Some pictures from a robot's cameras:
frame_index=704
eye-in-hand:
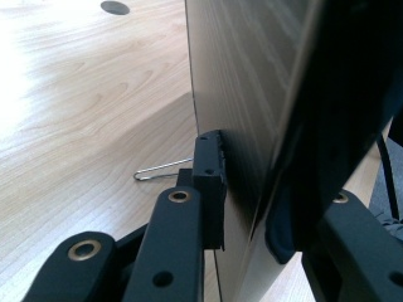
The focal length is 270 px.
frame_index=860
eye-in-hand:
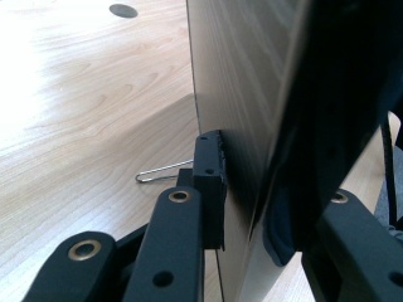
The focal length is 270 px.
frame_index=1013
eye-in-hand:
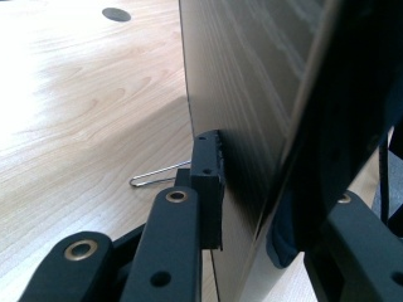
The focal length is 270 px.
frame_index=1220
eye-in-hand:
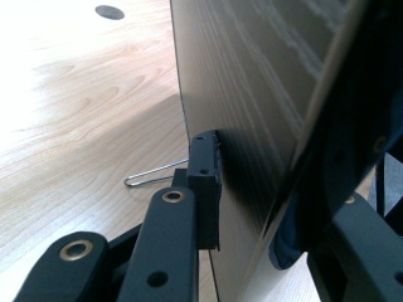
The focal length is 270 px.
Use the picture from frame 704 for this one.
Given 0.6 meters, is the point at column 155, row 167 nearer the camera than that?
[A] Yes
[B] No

[A]

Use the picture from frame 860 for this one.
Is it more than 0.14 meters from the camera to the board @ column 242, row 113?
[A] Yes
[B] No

[B]

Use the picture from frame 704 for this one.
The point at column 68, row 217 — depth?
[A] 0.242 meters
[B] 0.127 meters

[A]

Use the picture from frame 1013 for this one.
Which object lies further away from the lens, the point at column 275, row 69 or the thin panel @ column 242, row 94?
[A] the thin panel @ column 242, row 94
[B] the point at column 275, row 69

[A]

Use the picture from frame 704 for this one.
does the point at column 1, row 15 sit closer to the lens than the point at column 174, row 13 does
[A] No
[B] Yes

[B]

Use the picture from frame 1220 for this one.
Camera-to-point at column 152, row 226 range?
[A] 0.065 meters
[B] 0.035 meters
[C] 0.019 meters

[A]

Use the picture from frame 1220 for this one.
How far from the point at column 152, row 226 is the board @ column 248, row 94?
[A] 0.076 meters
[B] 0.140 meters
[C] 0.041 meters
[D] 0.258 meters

[C]

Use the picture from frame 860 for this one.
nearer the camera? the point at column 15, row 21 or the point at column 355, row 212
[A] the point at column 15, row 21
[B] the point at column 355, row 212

[B]

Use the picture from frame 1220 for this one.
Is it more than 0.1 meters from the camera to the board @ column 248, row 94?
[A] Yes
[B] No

[B]

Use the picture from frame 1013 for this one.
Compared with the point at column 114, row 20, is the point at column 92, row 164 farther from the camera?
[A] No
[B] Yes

[A]

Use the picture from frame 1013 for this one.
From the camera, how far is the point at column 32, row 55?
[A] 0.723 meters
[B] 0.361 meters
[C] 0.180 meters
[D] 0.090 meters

[B]

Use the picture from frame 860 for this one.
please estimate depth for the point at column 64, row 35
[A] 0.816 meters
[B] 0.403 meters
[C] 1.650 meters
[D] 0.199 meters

[B]

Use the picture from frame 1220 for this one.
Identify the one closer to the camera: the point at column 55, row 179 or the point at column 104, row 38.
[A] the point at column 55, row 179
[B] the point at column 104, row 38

[A]

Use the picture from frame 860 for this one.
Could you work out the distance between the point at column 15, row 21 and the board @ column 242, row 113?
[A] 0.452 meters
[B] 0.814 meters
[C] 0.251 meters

[A]

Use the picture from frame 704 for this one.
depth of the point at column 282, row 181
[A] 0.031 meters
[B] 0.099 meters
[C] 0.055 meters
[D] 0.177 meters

[C]

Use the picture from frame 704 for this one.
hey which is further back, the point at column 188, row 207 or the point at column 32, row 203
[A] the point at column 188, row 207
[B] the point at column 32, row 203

[B]

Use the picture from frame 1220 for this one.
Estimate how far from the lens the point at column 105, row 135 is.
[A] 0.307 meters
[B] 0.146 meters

[A]

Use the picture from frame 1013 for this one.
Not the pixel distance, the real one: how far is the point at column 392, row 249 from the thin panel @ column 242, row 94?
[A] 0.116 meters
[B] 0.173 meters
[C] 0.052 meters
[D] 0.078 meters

[C]

